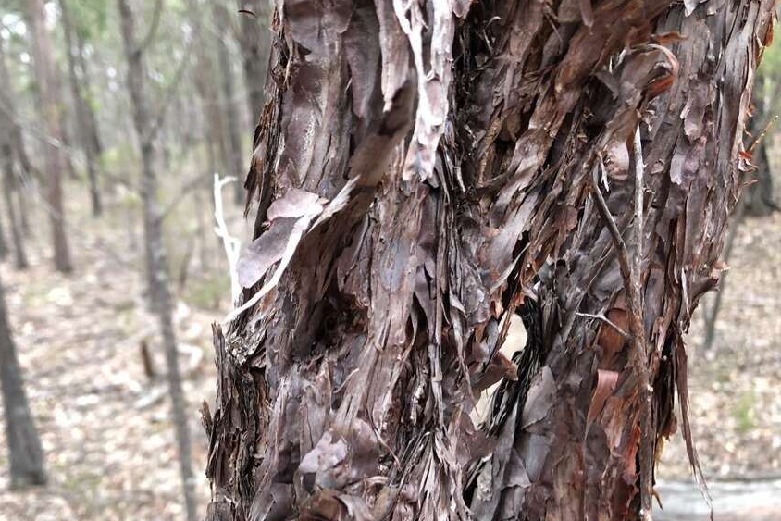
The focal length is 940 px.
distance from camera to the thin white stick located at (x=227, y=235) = 43.4 cm
